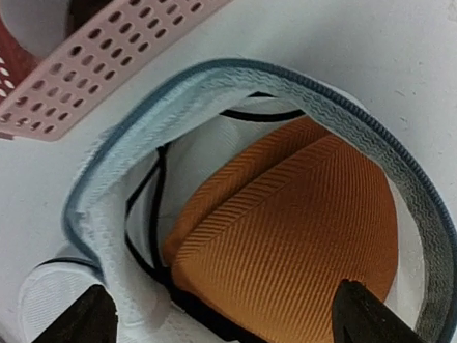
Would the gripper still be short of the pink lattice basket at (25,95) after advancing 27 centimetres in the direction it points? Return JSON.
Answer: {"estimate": false}
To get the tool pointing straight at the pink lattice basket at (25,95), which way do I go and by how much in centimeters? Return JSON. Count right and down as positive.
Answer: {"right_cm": -11.5, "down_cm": -2.2}
